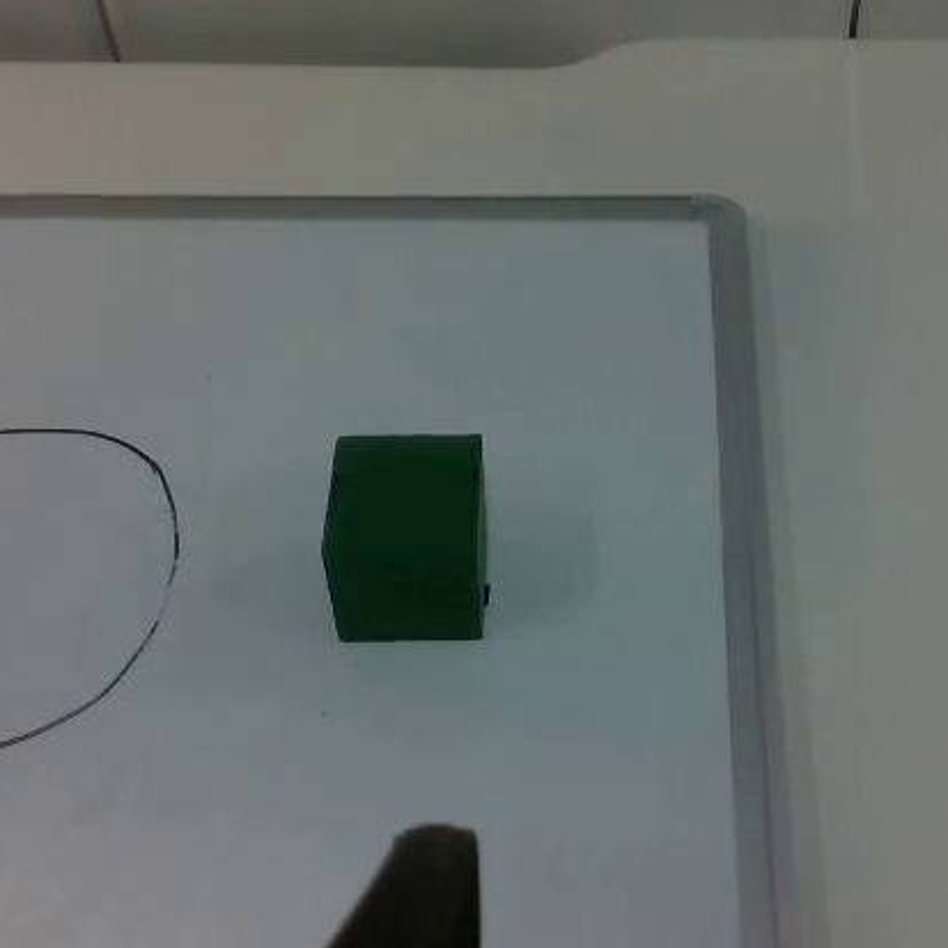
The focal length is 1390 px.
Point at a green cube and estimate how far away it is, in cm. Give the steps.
Pixel: (407, 494)
Edge pixels: (402, 438), (406, 640)
Span in pixels = sqrt((406 - 402)^2 + (640 - 438)^2) = 202 px
True span: about 6.8 cm
Depth = focal length * true span / span in pixels = 1390 * 6.8 / 202 = 46.8 cm
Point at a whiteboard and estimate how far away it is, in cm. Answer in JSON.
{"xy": [161, 852], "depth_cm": 42.5}
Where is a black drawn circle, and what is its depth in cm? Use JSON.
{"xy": [3, 432], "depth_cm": 54.9}
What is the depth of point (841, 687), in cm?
45.9
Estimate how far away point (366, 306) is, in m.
0.591
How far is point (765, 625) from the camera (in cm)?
47.4
